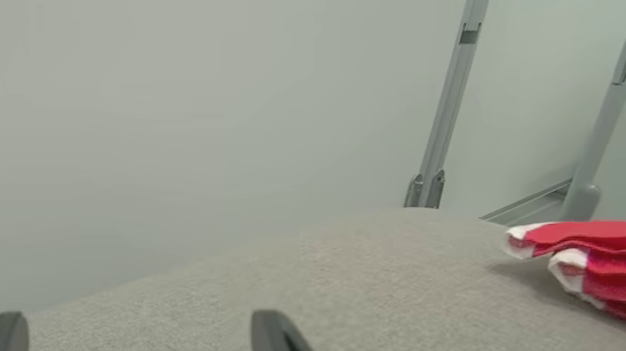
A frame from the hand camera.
Q1. What's the straight distance from the spot at (270, 65) over to the spot at (525, 96)? Use m. Just the number.
A1. 0.755

Q2. the depth at the spot at (525, 96)? Use m. Just the number.
A2. 1.371

Q3. Where along the depth axis is the spot at (88, 269), counting from the camera? Use m. Just the number.
A3. 0.640

Q4. Depth of the spot at (501, 98) from the viewer? Use m. Just the number.
A4. 1.287

Q5. camera to the spot at (270, 65) distance pls
Use m. Just the number.
A5. 0.791

